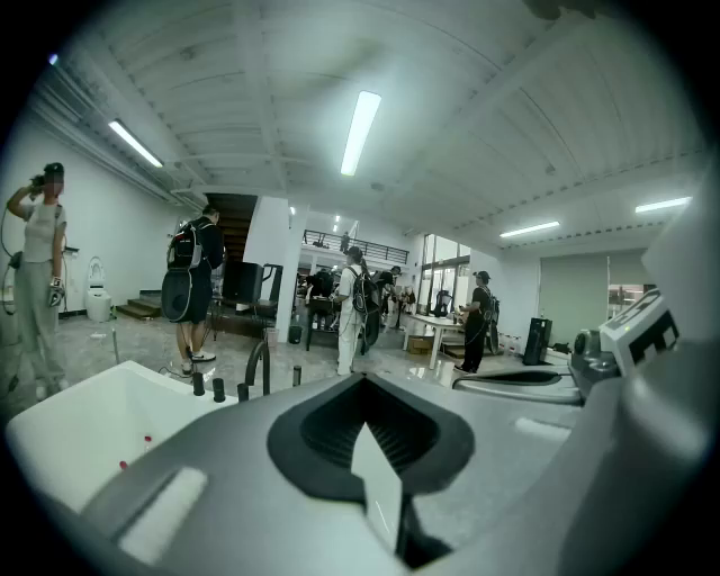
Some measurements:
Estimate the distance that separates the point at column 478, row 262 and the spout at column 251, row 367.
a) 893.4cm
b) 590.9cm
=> b)
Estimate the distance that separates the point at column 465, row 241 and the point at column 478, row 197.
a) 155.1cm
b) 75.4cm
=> a)
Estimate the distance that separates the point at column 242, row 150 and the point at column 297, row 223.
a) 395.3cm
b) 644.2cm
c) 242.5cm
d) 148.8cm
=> d)
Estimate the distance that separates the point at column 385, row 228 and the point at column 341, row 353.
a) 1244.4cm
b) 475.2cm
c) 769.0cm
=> b)
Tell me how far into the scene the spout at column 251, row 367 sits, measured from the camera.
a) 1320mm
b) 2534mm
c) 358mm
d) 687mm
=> c)
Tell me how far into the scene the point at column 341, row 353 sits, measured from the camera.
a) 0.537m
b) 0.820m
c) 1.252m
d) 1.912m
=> d)
